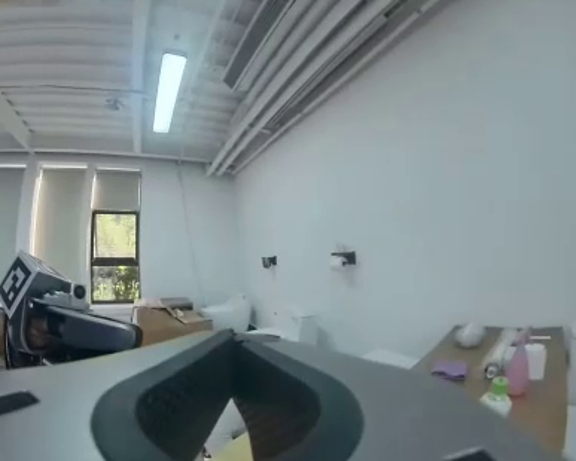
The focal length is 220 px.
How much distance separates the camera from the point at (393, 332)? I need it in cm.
141.5 cm
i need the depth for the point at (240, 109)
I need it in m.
2.288 m
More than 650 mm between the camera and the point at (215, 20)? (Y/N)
Y
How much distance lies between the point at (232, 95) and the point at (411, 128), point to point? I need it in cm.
178.4 cm
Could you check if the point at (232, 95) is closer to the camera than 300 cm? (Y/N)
Y
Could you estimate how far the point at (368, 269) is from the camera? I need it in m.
1.603 m
